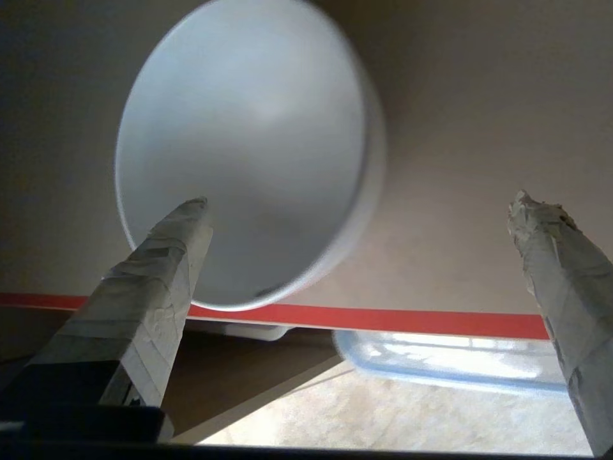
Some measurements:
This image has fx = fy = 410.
How far away from the viewer does the spot at [537, 355] sit in centimeters?
=> 32.1
How far away from the viewer does the spot at [401, 416] sit in centimeters?
=> 67.9
How far away from the viewer does the spot at [399, 167] sit in centimeters?
=> 18.2
How far away from the viewer does the spot at [23, 89] sit in centimeters?
=> 33.2
How far away from the viewer does the spot at [265, 241] sit in centimeters?
=> 18.5
How far away from the viewer does the spot at [156, 57] sit in centimeters?
=> 17.5
